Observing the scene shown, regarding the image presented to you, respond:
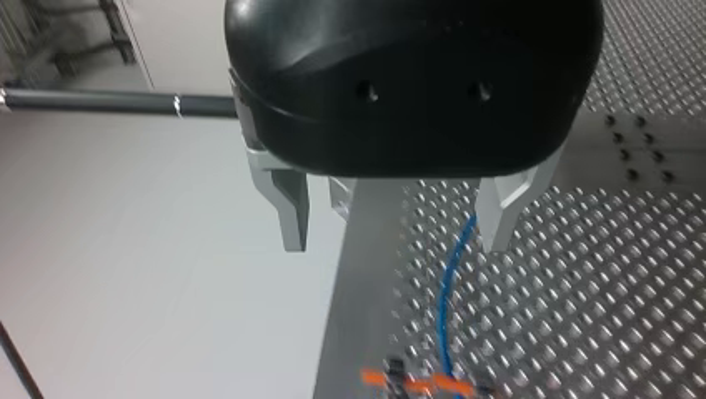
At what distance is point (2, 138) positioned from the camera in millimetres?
1817

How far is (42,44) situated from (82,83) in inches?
7.71

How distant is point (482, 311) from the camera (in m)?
0.366

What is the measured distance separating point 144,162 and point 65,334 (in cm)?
69.1

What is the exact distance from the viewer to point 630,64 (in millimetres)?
621

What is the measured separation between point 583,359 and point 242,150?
5.083ft

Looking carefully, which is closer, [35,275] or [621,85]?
[621,85]

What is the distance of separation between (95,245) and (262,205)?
0.473 metres

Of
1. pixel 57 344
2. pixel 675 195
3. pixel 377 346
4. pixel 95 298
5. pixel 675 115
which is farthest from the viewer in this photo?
pixel 95 298

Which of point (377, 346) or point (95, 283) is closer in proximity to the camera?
point (377, 346)

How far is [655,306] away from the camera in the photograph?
362mm

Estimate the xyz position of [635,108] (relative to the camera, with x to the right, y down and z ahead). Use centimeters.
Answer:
(29.9, -11.5, 54.9)

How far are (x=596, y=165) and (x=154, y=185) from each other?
1.441 metres

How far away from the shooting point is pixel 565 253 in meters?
0.403

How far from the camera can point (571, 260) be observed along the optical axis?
0.397m

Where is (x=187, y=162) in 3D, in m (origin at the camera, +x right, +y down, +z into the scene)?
(-0.577, -0.179, 1.707)

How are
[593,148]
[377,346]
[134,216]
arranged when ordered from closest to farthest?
1. [377,346]
2. [593,148]
3. [134,216]

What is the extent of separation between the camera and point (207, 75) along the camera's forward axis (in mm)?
1902

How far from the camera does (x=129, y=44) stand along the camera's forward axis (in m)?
2.068

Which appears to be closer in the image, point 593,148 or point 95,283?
point 593,148

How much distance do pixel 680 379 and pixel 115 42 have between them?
226.1 cm

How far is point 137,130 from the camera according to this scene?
1.849 m

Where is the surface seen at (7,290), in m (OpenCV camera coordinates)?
(-0.906, 0.194, 1.307)
